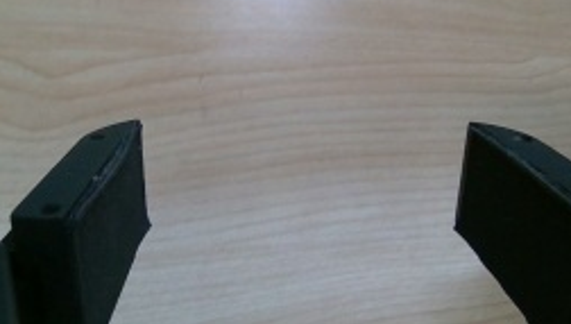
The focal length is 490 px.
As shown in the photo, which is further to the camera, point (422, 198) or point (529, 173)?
point (422, 198)

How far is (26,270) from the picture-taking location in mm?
68

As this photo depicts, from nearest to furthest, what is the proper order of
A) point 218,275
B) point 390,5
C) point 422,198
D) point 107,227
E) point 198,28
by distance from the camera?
point 107,227, point 218,275, point 422,198, point 198,28, point 390,5

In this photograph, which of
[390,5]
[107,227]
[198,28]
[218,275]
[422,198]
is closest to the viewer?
[107,227]

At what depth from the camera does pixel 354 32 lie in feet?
0.74

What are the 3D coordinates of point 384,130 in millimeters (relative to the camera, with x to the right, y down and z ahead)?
(39, -13, 200)

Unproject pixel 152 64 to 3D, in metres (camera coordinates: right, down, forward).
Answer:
(-0.053, -0.039, 0.193)

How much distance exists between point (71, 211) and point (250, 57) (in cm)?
14.8

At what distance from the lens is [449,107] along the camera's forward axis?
0.21 m

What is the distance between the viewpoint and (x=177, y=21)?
208mm

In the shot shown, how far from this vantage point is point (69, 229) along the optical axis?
0.07 metres

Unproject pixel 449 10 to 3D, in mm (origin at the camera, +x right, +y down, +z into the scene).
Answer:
(84, -78, 251)

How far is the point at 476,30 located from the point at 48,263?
23.4 cm

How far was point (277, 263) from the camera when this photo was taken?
0.532ft

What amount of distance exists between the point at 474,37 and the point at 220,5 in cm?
12.5

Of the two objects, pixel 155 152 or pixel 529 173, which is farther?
pixel 155 152

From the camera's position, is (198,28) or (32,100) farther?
(198,28)

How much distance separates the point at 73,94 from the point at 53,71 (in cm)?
1.4

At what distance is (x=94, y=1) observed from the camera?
0.20m

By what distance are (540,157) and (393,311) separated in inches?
3.52

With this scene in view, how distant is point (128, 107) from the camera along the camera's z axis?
0.591 feet

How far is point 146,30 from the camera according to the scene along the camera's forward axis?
0.20m

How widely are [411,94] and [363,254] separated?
0.262 ft
